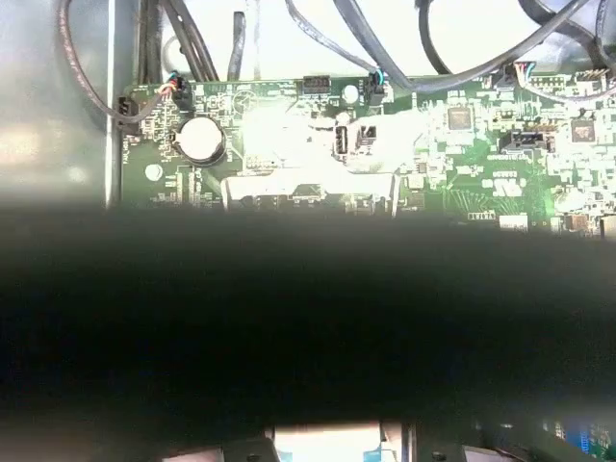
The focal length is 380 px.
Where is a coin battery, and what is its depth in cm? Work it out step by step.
Pixel: (200, 140)
Endpoints: (185, 124), (218, 157)
Span in pixels = sqrt((218 - 185)**2 + (157 - 124)**2) = 47 px
Real span ~ 2.2 cm
Depth = focal length * real span / span in pixels = 380 * 2.2 / 47 = 17.8 cm
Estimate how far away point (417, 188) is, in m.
0.18
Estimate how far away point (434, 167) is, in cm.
17.9
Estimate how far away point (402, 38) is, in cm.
19.7
